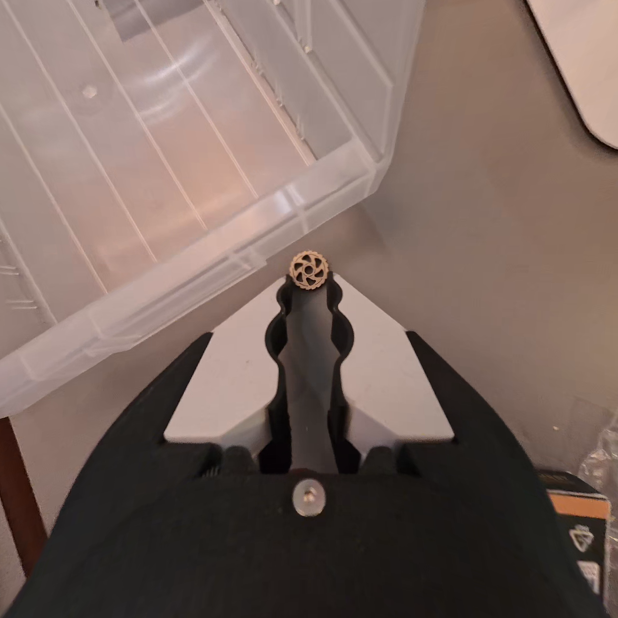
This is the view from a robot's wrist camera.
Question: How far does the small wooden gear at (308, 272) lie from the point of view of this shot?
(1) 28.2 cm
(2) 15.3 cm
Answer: (2) 15.3 cm

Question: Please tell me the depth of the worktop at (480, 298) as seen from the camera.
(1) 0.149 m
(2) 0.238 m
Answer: (1) 0.149 m

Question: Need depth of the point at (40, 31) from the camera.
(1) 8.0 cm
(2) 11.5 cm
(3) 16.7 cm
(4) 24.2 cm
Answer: (3) 16.7 cm

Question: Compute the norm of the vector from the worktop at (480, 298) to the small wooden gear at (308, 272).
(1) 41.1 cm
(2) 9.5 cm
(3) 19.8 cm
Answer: (2) 9.5 cm

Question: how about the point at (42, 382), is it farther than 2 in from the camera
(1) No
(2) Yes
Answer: (2) Yes

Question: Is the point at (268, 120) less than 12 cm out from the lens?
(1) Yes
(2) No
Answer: (2) No

